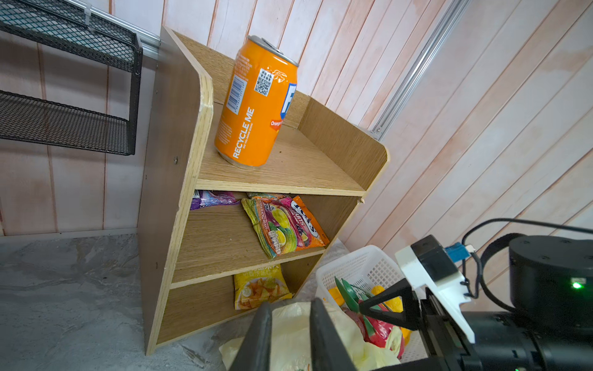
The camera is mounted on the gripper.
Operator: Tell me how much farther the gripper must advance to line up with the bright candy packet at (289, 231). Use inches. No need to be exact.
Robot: 10 inches
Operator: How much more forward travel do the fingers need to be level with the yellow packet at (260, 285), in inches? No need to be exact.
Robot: 11 inches
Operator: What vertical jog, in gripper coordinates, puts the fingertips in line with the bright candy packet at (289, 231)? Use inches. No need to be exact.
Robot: down 6 inches
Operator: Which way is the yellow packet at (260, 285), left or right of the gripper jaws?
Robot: left
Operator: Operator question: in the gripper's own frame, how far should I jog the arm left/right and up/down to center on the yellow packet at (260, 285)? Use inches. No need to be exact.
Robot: left 2 inches, down 12 inches
